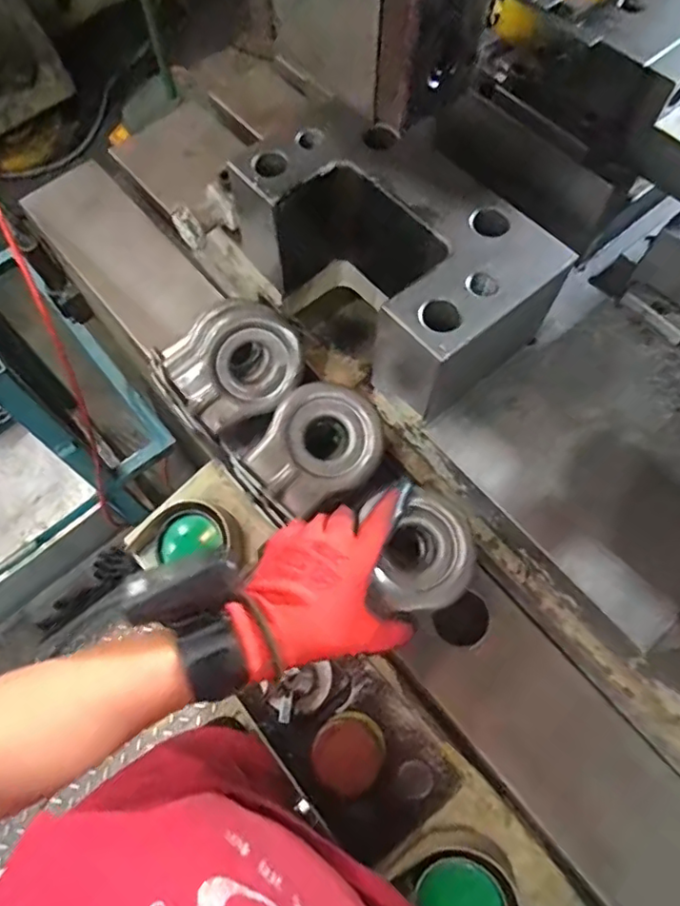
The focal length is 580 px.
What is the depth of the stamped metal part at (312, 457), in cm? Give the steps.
Edge pixels: (366, 398), (269, 496)
True size ≈ 12.0 cm
Apparent size = √((366 − 269)² + (496 − 398)²) = 138 px
Distance = focal length × true size / apparent size = 580 × 12.0 / 138 = 50.4 cm
